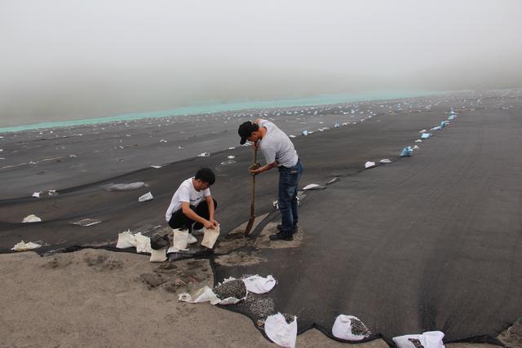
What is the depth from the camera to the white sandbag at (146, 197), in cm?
776.6
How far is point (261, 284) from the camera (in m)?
3.94
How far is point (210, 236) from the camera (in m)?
4.85
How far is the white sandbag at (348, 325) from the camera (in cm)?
313.9
